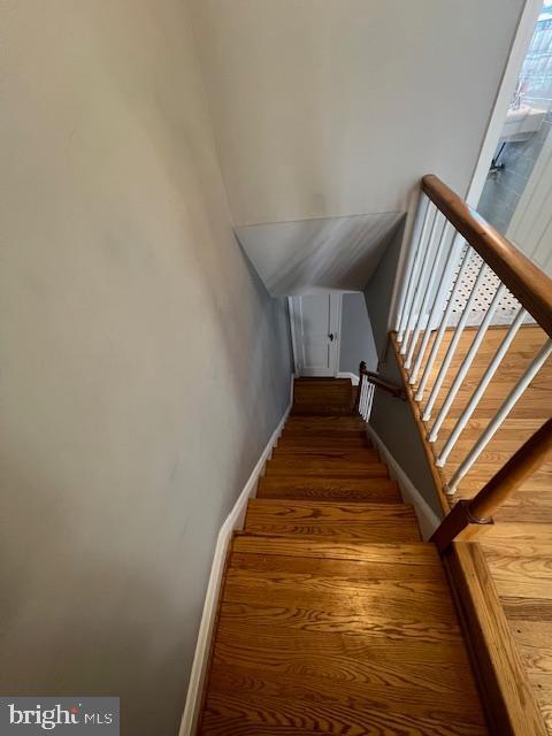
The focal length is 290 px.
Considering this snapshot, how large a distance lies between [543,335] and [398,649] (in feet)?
6.30

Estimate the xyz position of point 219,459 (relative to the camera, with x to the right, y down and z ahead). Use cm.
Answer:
(-24, 38, 122)

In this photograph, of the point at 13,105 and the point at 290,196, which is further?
the point at 290,196

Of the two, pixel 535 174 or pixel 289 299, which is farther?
pixel 289 299

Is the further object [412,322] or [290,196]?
[412,322]

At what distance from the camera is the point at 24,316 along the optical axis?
0.42 m

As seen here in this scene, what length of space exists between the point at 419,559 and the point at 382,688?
40cm

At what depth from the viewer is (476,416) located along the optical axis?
1.39 metres

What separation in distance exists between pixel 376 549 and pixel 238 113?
190 centimetres

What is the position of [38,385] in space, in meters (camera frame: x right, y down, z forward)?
(-0.35, 0.03, 0.44)

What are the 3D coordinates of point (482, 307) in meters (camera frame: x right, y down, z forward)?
(1.46, -0.43, 2.08)

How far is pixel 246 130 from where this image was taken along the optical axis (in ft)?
4.20

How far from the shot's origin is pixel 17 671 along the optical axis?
1.36ft

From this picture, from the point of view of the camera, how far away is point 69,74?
50 cm

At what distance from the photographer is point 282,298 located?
343 centimetres

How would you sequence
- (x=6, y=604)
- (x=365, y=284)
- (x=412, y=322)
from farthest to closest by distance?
(x=365, y=284) > (x=412, y=322) > (x=6, y=604)

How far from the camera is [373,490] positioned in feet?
5.99

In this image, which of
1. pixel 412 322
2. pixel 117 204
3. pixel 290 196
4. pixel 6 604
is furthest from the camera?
pixel 412 322

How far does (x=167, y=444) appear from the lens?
811 millimetres

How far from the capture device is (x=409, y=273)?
5.39 feet

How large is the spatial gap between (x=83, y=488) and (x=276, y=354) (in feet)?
8.82

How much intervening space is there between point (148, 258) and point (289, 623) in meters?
1.27

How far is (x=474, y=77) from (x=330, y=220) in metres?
0.73
